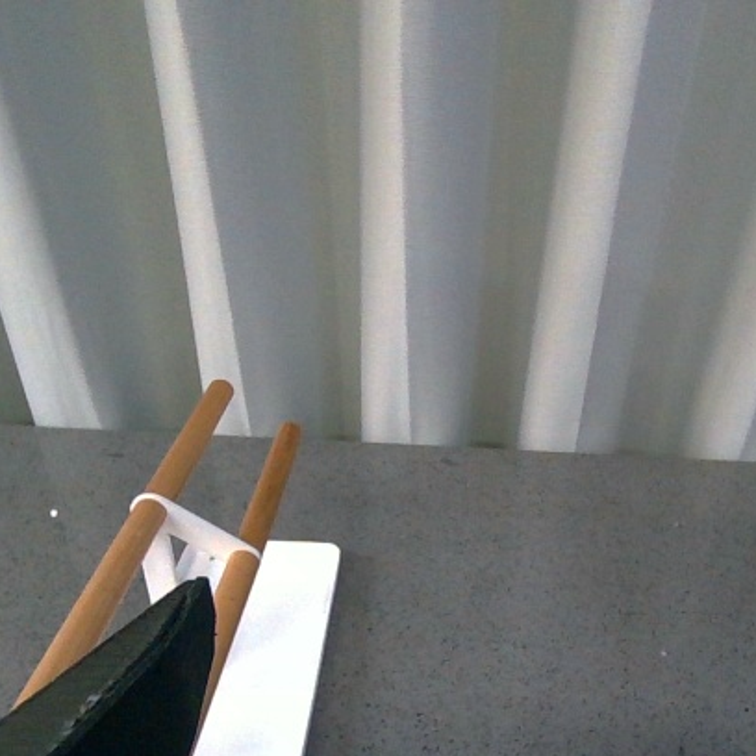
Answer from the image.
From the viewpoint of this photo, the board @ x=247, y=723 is 402 mm away.
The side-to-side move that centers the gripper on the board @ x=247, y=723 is 114 mm left.
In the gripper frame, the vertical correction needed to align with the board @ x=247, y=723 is 258 mm down.
